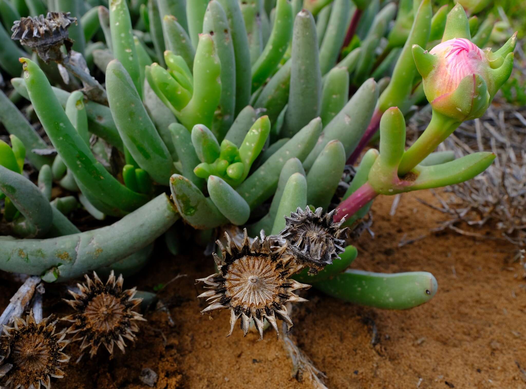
<question>distance from camera to the cylindrical succulent leaf at (75, 144), in cm?</question>
<answer>20.8</answer>
<question>what depth is the gray dried capsule at (253, 283) at
In cm, please.</question>
<answer>17.3</answer>
<question>ok so the green stem at (427, 141) and the magenta stem at (366, 136), which one is further away from the camera in this shot</question>
<answer>magenta stem</answer>
